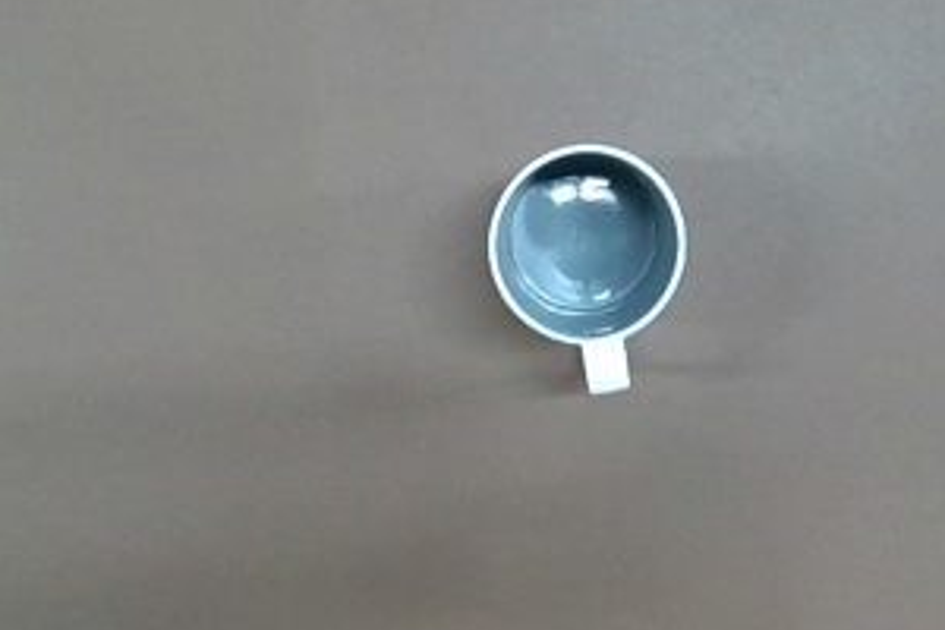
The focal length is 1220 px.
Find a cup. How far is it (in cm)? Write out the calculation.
Location: (590, 225)
Opposite edges: (495, 217), (665, 300)
Apparent span = sqrt((665 - 495)^2 + (300 - 217)^2) = 189 px
Real span ≈ 8.6 cm
Distance from the camera = focal length * real span / apparent span = 1220 * 8.6 / 189 = 55.5 cm
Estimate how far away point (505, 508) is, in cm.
62.3
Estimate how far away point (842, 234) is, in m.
0.592
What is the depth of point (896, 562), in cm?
62.3
